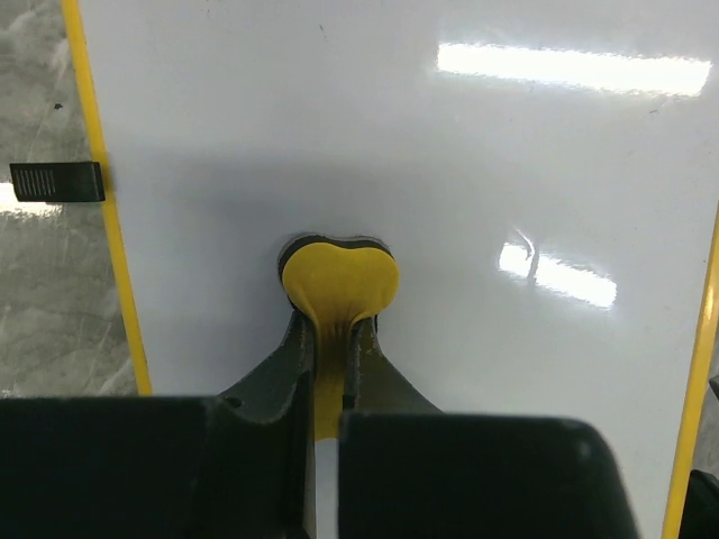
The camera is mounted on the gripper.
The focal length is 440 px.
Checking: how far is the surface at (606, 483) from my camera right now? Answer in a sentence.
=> The camera is 3.1 centimeters from the surface at (606, 483).
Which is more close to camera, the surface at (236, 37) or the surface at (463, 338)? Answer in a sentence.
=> The surface at (236, 37) is nearer the lens.
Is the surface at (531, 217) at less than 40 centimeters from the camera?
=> Yep
